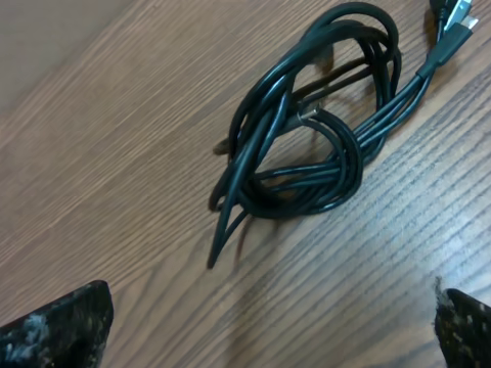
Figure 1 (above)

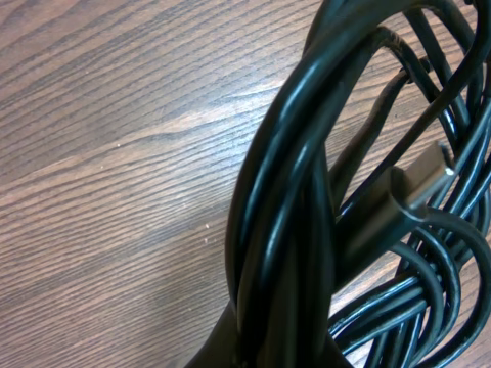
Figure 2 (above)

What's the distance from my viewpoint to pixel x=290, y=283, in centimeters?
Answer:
6.4
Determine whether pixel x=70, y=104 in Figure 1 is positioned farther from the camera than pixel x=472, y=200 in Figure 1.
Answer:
Yep.
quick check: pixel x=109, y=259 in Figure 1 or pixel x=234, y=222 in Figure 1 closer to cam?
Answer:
pixel x=234, y=222 in Figure 1
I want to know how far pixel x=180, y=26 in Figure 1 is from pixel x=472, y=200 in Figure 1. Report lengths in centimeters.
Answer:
28.0
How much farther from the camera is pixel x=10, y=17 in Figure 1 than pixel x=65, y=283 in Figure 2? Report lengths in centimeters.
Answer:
7.2
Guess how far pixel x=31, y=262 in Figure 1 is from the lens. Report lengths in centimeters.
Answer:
31.0
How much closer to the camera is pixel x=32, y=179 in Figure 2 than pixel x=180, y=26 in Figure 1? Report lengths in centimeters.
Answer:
6.2
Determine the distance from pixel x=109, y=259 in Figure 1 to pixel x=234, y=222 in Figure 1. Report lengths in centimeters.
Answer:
11.2
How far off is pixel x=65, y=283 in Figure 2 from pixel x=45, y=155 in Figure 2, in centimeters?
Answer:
9.3
